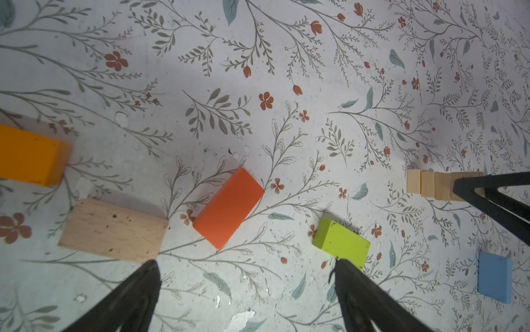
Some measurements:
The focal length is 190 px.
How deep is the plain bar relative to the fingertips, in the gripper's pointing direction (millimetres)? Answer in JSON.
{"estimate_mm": 35}
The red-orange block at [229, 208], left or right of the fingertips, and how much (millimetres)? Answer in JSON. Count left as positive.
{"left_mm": 16}
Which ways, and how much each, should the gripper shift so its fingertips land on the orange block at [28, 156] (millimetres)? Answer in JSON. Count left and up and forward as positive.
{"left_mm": 136, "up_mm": 40, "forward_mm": 45}
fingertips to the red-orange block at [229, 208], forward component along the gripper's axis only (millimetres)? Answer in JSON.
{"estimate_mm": 62}
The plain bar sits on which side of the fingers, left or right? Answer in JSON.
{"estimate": "left"}
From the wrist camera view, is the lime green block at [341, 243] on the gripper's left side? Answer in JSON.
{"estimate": false}
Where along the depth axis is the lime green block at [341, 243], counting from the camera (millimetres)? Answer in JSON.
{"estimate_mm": 191}
